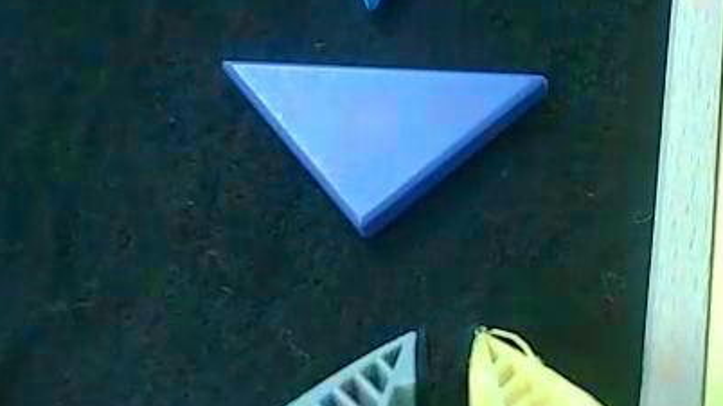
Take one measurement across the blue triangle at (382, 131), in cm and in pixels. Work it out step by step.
Physical size ≈ 3.2 cm
Opposite edges: (378, 229), (385, 69)
Size in the image = √((385 − 378)² + (229 − 69)²) = 160 px
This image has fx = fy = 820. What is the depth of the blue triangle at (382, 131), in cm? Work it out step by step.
Distance from the camera = focal length × physical size / size in the image = 820 × 3.2 / 160 = 16.4 cm
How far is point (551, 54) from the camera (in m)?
0.169
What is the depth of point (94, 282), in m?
0.162
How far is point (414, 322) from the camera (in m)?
0.155
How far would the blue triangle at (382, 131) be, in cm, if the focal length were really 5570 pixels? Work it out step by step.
Distance from the camera = focal length × physical size / size in the image = 5570 × 3.2 / 160 = 111.4 cm
